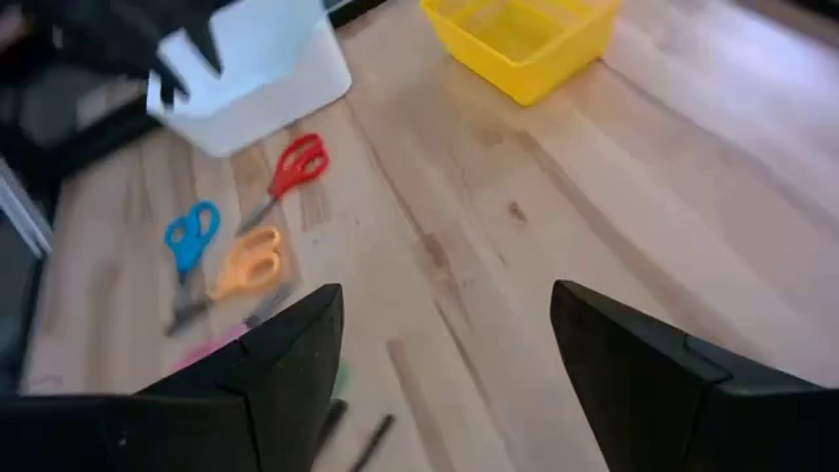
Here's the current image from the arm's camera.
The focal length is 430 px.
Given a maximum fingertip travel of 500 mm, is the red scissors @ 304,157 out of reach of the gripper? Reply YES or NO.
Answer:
NO
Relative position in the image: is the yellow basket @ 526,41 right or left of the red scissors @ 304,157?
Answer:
right
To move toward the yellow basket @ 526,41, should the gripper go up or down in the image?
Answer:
up
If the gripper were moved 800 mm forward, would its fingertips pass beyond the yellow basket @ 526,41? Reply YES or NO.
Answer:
YES
